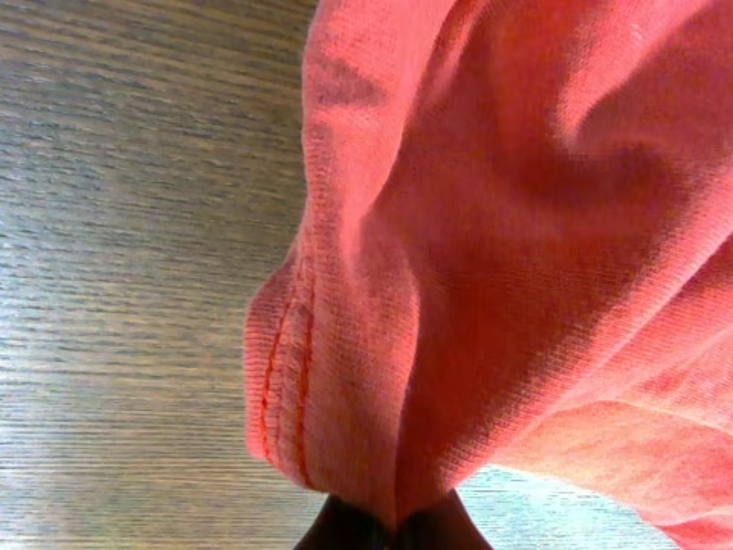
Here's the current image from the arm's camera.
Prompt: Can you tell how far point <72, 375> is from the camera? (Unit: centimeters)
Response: ~12.0 cm

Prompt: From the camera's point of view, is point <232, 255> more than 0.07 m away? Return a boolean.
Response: True

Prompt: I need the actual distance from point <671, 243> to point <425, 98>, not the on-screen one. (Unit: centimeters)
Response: ~6.3 cm

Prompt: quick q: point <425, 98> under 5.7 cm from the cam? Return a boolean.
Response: False

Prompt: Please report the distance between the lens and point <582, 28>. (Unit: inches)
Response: ~3.8 in

